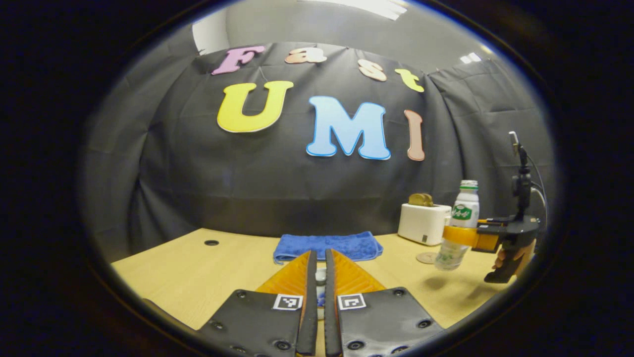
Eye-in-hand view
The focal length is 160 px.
What is the distance between the camera and the wooden table at (198, 267)?
=> 27.2 centimetres or so.
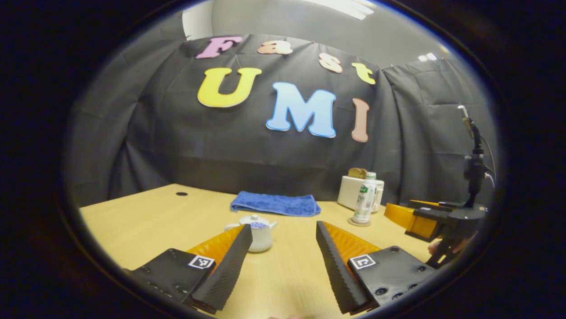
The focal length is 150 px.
What is the distance between the camera and the round coaster at (358, 222)?
=> 40.8 centimetres or so.
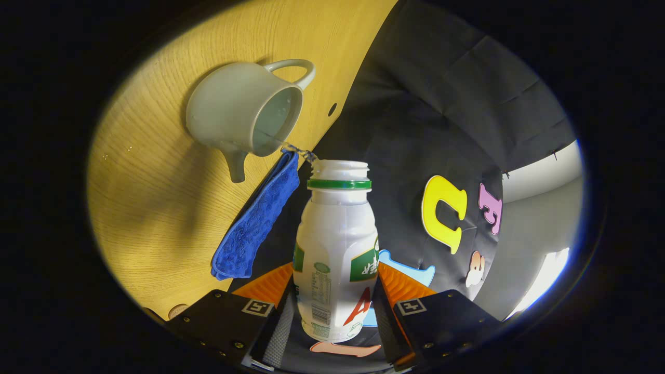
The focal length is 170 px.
What is the distance between the camera and the open teapot at (239, 111)?
=> 6.4 centimetres or so.
